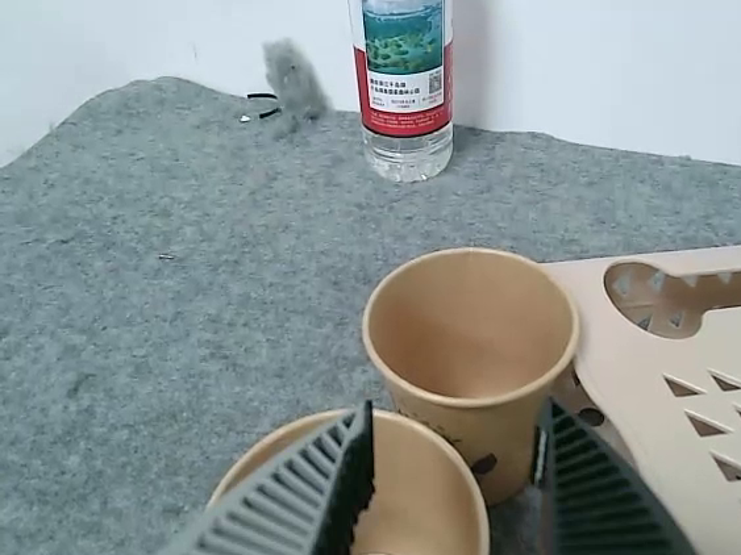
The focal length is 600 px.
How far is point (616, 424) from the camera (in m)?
0.17
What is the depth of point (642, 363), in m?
0.18
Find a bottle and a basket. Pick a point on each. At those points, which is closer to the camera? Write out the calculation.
Bottle: pixel (406, 92), depth ≈ 34.5 cm
Basket: pixel (737, 435), depth ≈ 16.0 cm
Comparison: 16.0 < 34.5
Closer to the camera: basket
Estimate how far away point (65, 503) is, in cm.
22.7
